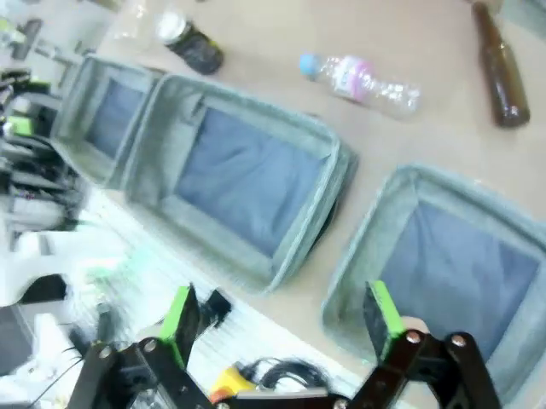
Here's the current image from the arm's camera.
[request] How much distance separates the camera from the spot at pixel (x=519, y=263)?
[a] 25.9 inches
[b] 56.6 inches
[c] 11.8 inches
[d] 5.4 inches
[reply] c
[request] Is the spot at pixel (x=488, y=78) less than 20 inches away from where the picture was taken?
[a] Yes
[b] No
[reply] a
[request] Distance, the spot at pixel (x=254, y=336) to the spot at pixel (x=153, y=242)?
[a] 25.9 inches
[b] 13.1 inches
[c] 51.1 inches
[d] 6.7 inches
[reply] b
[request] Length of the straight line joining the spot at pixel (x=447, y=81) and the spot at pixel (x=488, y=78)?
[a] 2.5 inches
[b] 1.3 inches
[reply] a
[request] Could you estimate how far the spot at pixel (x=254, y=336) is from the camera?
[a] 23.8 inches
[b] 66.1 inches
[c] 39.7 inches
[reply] a
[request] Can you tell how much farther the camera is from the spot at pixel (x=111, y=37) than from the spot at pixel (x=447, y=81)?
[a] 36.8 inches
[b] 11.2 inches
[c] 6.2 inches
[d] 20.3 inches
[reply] b
